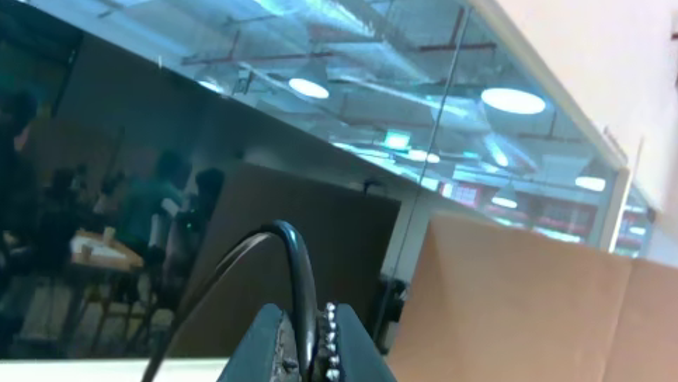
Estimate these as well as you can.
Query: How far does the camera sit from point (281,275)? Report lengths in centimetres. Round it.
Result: 89 cm
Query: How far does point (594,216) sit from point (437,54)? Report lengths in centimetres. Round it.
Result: 165 cm
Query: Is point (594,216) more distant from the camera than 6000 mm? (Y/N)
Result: N
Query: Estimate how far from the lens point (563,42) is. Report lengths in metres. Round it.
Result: 1.47 m
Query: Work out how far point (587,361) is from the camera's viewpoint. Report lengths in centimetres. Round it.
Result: 84 cm
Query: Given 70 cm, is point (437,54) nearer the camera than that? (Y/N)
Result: N
